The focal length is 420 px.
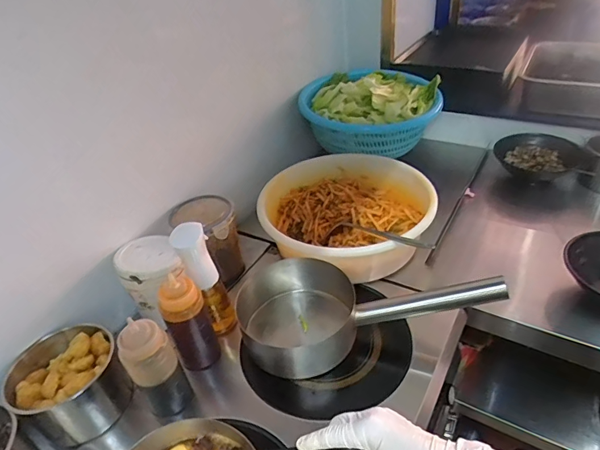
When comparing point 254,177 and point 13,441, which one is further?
point 254,177

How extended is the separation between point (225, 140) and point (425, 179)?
87.0 cm

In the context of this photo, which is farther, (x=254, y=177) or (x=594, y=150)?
(x=254, y=177)

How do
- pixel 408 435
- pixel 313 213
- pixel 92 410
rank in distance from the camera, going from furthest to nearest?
pixel 313 213 → pixel 92 410 → pixel 408 435

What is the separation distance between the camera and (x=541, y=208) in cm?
108.9

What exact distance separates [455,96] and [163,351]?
109.5cm

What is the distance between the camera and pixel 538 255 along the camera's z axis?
882 mm

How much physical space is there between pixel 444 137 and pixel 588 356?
0.813 m

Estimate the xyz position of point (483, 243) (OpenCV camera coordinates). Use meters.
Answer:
(0.400, 0.040, 0.923)

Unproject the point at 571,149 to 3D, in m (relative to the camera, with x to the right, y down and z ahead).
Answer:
(0.702, -0.195, 1.093)

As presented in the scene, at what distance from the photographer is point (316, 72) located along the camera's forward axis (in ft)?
4.681

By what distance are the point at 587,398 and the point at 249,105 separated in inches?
49.24

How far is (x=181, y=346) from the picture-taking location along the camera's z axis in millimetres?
713

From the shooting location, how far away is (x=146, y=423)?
0.749 m

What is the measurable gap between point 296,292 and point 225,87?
92.4cm

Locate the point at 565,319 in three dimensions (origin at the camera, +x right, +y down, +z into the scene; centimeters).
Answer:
(45.9, 16.3, 73.1)

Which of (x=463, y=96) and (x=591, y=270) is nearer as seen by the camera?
(x=591, y=270)

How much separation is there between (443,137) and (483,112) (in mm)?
134

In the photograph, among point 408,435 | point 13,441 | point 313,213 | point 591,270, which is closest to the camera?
point 408,435

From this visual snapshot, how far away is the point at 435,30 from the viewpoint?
1.697 metres

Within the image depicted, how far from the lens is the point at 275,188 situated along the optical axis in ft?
3.294

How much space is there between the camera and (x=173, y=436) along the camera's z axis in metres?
0.586

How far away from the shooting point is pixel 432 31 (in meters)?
1.713
